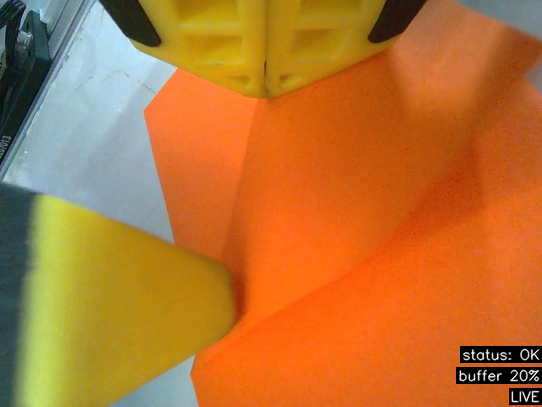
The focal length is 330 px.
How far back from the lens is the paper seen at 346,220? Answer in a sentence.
The distance between the lens and the paper seen at 346,220 is 74 millimeters.

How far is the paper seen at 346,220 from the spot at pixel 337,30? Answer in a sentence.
As the crow flies, the paper seen at 346,220 to the spot at pixel 337,30 is 39 millimeters.

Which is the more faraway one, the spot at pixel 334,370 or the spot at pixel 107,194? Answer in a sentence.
Of the two, the spot at pixel 334,370 and the spot at pixel 107,194, the farther is the spot at pixel 107,194.

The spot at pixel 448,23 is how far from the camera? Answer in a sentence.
The distance between the lens and the spot at pixel 448,23 is 66 millimeters.

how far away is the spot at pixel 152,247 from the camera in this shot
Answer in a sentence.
The spot at pixel 152,247 has a depth from the camera of 60 millimeters.

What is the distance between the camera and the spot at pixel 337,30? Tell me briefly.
The depth of the spot at pixel 337,30 is 64 millimeters.

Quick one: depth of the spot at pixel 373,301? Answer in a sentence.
The estimated depth of the spot at pixel 373,301 from the camera is 67 millimeters.

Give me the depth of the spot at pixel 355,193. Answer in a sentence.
From the viewpoint of this photo, the spot at pixel 355,193 is 74 millimeters away.

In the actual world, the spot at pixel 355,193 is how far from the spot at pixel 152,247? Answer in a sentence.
A string stretched from the spot at pixel 355,193 to the spot at pixel 152,247 would measure 43 millimeters.

